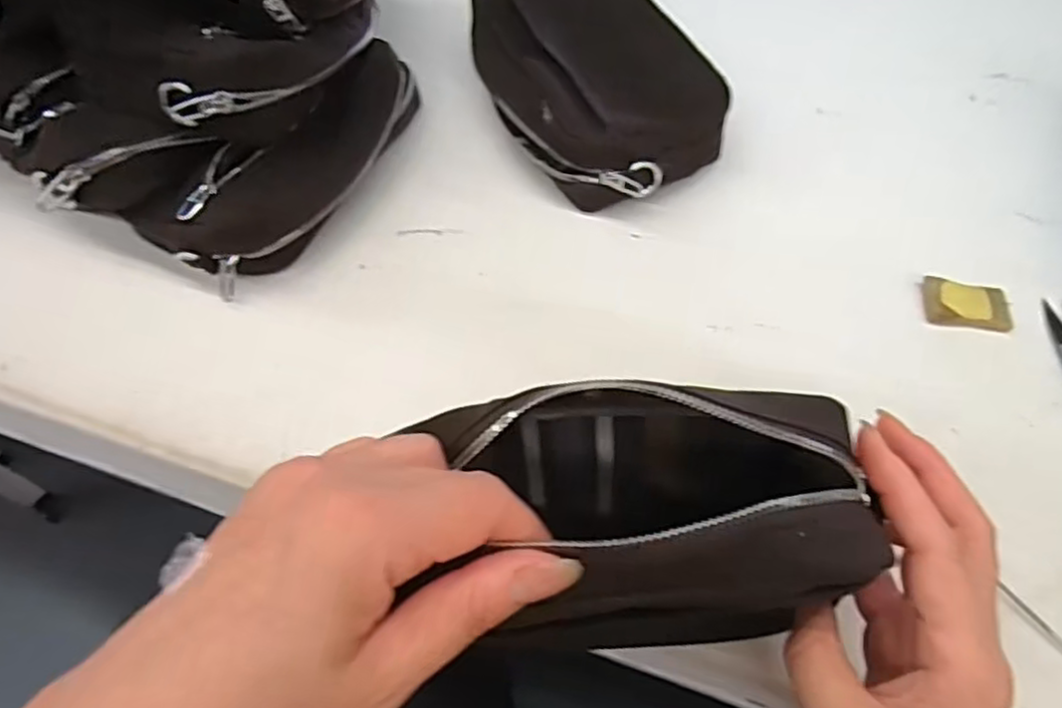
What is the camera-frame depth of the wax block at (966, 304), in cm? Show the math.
Edges: (921, 299), (1009, 309)
Physical size parallel to the image plane: about 5.4 cm
Size in pixels = sqrt((1009 - 921)^2 + (309 - 299)^2) = 89 px
Focal length: about 700 px
Distance = focal length * physical size / size in pixels = 700 * 5.4 / 89 = 42.5 cm
